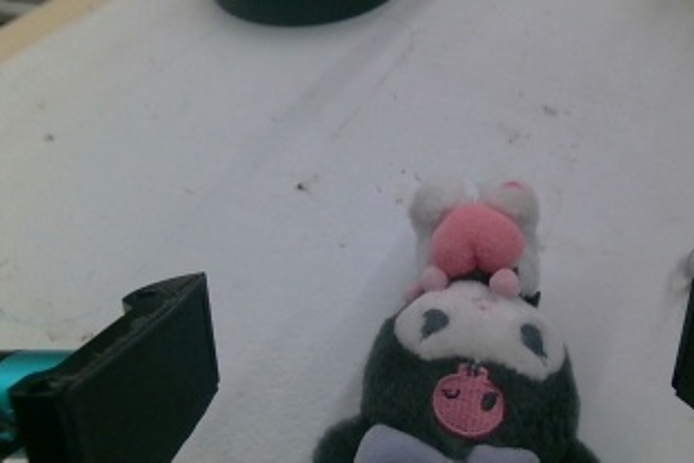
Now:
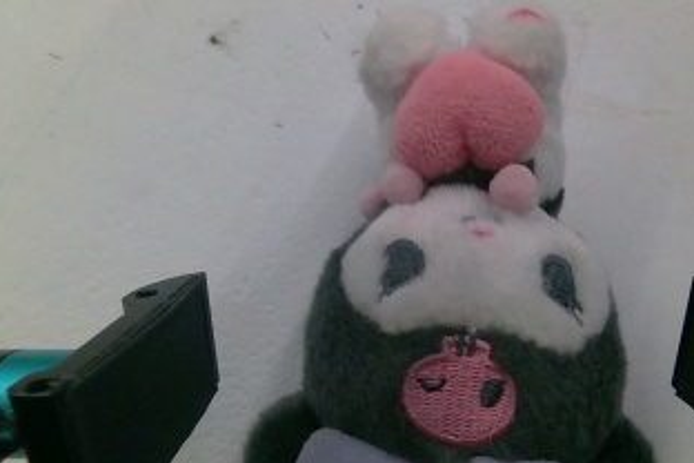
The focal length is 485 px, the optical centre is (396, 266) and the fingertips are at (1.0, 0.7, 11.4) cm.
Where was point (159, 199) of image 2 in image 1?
[251, 290]
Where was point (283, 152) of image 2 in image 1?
[344, 263]
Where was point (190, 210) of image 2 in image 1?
[273, 299]
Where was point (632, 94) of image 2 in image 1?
[593, 239]
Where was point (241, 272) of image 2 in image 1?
[308, 344]
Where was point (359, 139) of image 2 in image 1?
[399, 258]
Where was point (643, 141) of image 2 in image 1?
[602, 271]
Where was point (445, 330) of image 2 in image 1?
[460, 359]
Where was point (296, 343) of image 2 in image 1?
[345, 396]
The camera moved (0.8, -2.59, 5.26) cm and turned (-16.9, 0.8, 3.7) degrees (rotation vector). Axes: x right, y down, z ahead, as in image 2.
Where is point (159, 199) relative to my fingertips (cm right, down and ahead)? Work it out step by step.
Match in image 1: (251, 290)
Lens distortion: small
Corrected for the turn = (251, 290) rotated by (16.9, -0.8, -3.7) degrees = (237, 154)
Disparity in x = 237 - 159 = 78 px
Pixels from centre = 237 - 396 = -159 px
Depth = (focal length * move right - pixels from centre * move ahead) / disparity = (485 * 0.8 - (-159) * 5.26) / 78 = (388 - (-836.34)) / 78 = 1224.34 / 78 = 15.7 cm
Right of the camera = (x - centre x) * depth / focal length = (159 - 396) * 15.7 / 485 = -7.7 cm
Down from the camera = (y - centre y) * depth / focal length = (199 - 266) * 15.7 / 485 = -2.2 cm
Offset = (right, down, depth) - fingertips = (-7.7, -2.2, 15.7) - (1.0, 0.7, 11.4) = (-8.7, -2.9, 4.3) cm
Between the fingers? no
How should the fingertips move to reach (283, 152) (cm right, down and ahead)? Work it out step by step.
Match in image 1: (344, 263)
Lens distortion: small
Corrected for the turn = (344, 263) rotated by (16.9, -0.8, -3.7) degrees = (330, 119)
Disparity in x = 330 - 283 = 47 px
Pixels from centre = 330 - 396 = -66 px
Depth = (focal length * move right - pixels from centre * move ahead) / disparity = (485 * 0.8 - (-66) * 5.26) / 47 = (388 - (-347.16)) / 47 = 735.16 / 47 = 15.6 cm
Right of the camera = (x - centre x) * depth / focal length = (283 - 396) * 15.6 / 485 = -3.6 cm
Down from the camera = (y - centre y) * depth / focal length = (152 - 266) * 15.6 / 485 = -3.7 cm
Offset = (right, down, depth) - fingertips = (-3.6, -3.7, 15.6) - (1.0, 0.7, 11.4) = (-4.6, -4.4, 4.2) cm
Between the fingers? no
